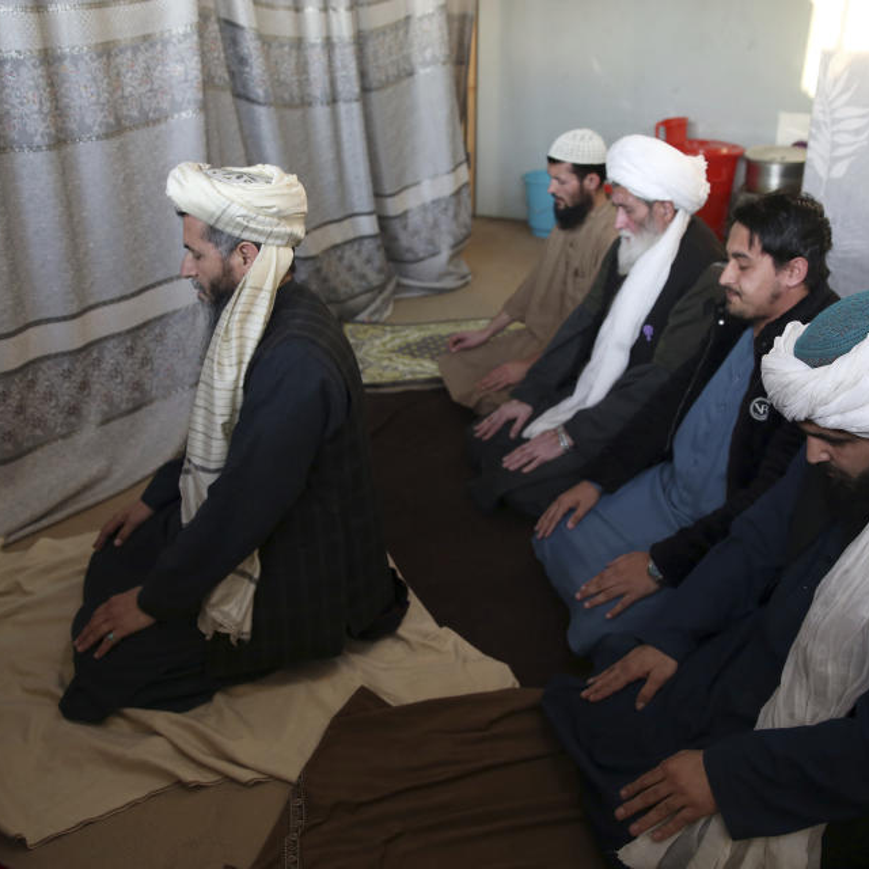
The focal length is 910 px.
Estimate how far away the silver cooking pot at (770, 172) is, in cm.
467.6
